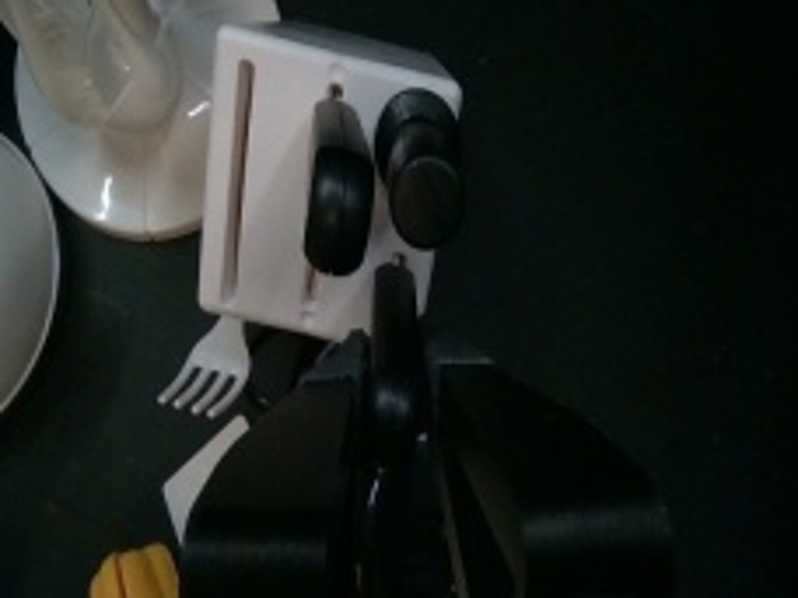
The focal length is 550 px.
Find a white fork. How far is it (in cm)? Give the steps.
Location: (215, 375)
Opposite edges: (189, 354), (239, 392)
Span in the image = sqrt((239 - 189)^2 + (392 - 354)^2) = 63 px
True span ≈ 2.0 cm
Depth = focal length * true span / span in the image = 550 * 2.0 / 63 = 17.5 cm
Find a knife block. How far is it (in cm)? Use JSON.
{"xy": [278, 89], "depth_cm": 14.6}
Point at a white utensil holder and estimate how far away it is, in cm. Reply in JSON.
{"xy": [113, 187], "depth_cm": 25.9}
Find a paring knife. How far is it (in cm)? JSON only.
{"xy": [386, 361], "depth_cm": 12.0}
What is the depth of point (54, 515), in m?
0.25
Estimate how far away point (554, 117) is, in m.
0.28
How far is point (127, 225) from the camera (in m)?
0.26
